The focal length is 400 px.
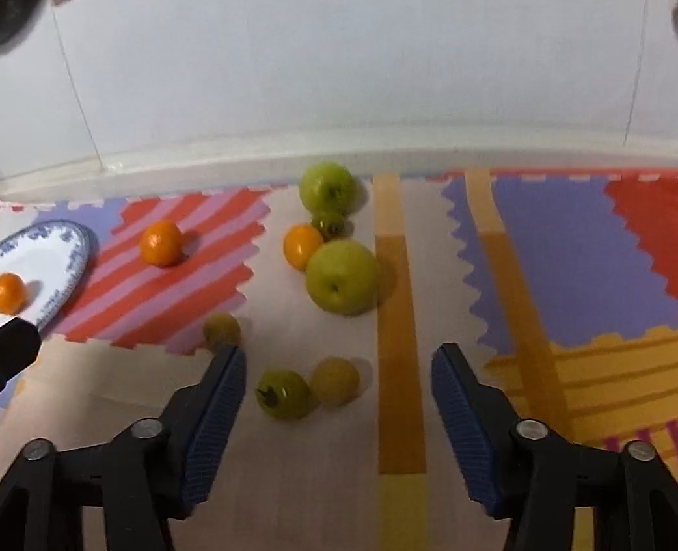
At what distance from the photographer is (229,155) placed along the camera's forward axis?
1.235ft

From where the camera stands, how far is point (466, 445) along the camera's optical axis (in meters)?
0.086

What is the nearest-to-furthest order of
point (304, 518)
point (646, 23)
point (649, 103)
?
point (304, 518) → point (646, 23) → point (649, 103)

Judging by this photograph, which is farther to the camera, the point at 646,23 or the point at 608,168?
the point at 608,168

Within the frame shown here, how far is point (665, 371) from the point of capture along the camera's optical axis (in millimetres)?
200

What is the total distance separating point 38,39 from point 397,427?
0.491m

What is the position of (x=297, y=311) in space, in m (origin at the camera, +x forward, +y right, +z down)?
(0.280, -0.029, 0.026)

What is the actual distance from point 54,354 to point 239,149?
25.9cm

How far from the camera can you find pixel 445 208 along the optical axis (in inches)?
13.75

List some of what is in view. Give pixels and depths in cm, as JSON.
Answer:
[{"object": "blue-patterned white plate", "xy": [63, 245], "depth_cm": 35.8}]

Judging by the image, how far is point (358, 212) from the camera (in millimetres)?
354

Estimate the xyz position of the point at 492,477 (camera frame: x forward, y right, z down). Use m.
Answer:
(0.069, 0.030, 0.041)

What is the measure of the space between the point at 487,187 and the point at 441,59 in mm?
126

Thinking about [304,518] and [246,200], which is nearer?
[304,518]

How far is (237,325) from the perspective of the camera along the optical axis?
254 mm

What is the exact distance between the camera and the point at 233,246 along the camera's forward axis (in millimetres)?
340

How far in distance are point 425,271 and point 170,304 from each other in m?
0.197

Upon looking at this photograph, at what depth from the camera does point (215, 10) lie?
0.280 meters
